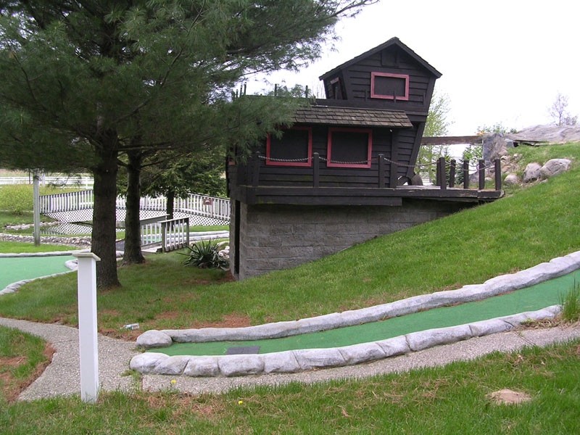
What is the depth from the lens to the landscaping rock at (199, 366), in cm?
472.3
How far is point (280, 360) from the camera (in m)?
4.715
